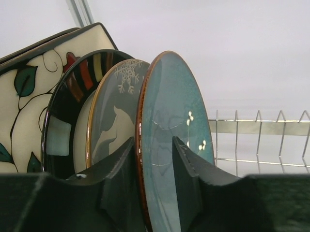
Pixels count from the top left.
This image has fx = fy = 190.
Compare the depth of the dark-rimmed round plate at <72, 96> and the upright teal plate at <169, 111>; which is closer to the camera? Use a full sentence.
Comparing the dark-rimmed round plate at <72, 96> with the upright teal plate at <169, 111>, the nearer to the camera is the dark-rimmed round plate.
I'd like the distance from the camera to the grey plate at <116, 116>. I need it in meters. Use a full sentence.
From the lens, the grey plate at <116, 116> is about 0.171 m away.
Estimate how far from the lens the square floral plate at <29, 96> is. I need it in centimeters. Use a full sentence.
The square floral plate at <29, 96> appears at a camera distance of 15.4 cm.
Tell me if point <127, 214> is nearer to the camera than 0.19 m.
Yep.
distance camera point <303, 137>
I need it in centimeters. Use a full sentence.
Point <303, 137> is at a depth of 48.4 cm.
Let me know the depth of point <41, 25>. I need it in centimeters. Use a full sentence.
Relative to the camera, point <41, 25> sits at a depth of 39.8 cm.
